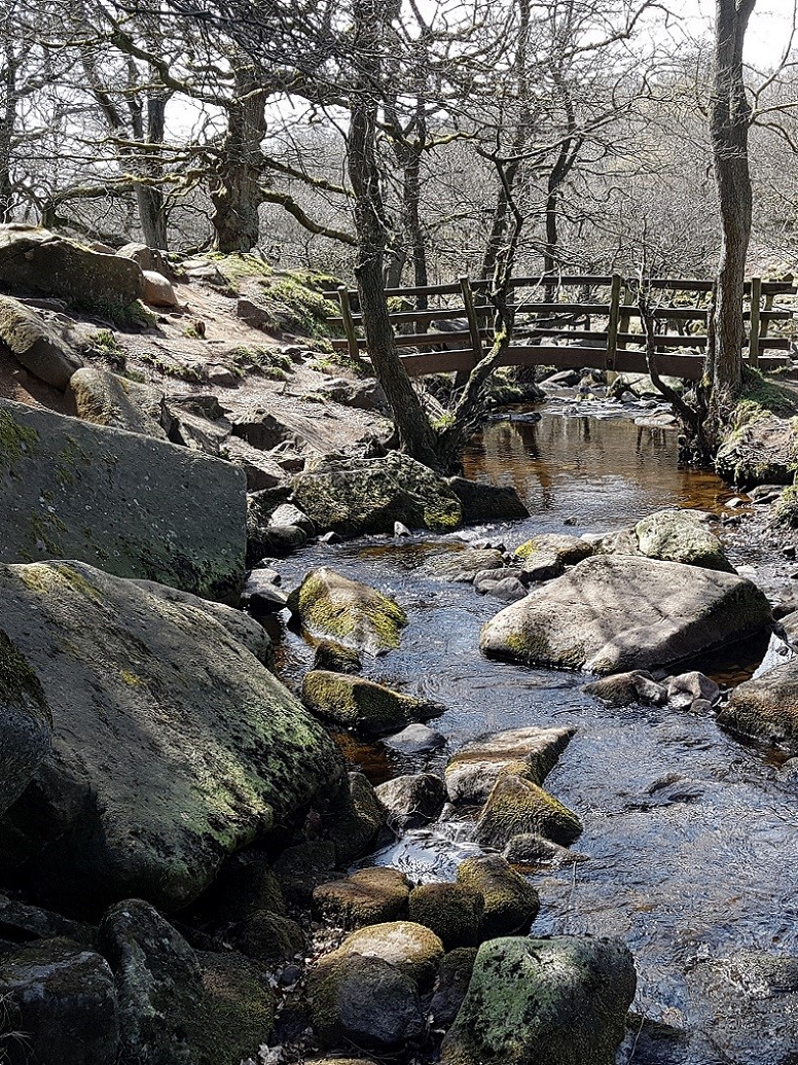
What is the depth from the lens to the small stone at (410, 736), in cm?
631.6
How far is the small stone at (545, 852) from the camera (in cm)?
505.9
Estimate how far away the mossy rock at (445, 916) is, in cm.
432.8
